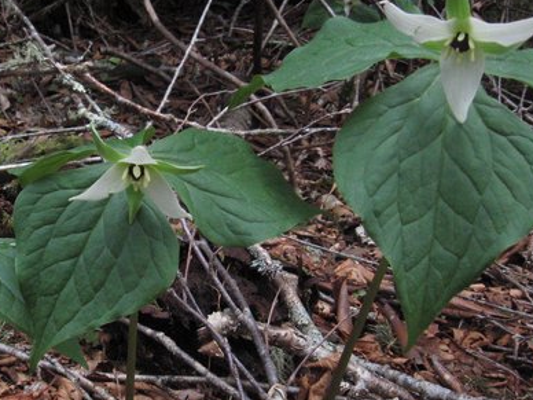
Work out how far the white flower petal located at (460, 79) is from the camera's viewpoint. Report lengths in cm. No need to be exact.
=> Measured from the camera, the white flower petal located at (460, 79) is 61 cm away.
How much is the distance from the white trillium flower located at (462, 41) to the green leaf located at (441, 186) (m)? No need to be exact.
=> The distance from the white trillium flower located at (462, 41) to the green leaf located at (441, 186) is 0.08 m.
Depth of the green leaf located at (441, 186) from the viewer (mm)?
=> Seen from the camera, the green leaf located at (441, 186) lies at a depth of 614 mm.
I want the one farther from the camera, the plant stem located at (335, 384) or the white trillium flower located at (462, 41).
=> Comparing how far the plant stem located at (335, 384) and the white trillium flower located at (462, 41) are from the camera, the farther is the plant stem.
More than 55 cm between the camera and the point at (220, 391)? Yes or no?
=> yes
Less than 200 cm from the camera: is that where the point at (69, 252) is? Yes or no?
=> yes
